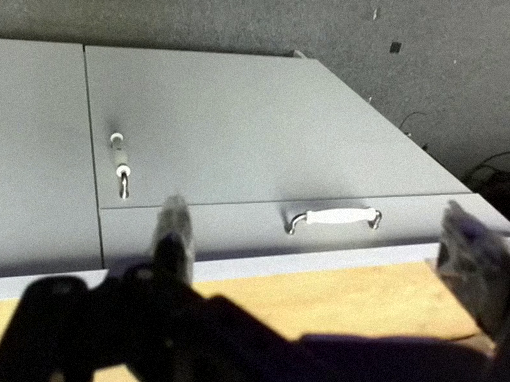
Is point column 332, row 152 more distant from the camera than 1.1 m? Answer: No
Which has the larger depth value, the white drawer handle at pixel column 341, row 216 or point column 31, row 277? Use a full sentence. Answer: As for the white drawer handle at pixel column 341, row 216 and point column 31, row 277, the farther away is the white drawer handle at pixel column 341, row 216.
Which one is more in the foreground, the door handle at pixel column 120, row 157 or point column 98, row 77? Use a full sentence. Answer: Of the door handle at pixel column 120, row 157 and point column 98, row 77, the one in front from the camera's view is the door handle at pixel column 120, row 157.
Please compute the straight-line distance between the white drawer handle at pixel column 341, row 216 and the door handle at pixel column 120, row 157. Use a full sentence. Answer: The actual distance between the white drawer handle at pixel column 341, row 216 and the door handle at pixel column 120, row 157 is close to 0.28 m.
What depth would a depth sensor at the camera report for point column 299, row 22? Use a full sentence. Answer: In camera coordinates, point column 299, row 22 has a depth of 1.17 m.
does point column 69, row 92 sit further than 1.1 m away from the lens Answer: No
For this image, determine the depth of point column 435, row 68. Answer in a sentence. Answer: The distance between the camera and point column 435, row 68 comes out to 1.38 m.
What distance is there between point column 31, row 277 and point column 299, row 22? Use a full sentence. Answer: The vector from point column 31, row 277 to point column 299, row 22 has a length of 0.95 m.
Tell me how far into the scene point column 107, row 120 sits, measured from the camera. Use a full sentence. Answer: Point column 107, row 120 appears at a camera distance of 0.66 m.
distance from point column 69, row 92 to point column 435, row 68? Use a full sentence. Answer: Measured in 3D, the distance from point column 69, row 92 to point column 435, row 68 is 1.05 m.
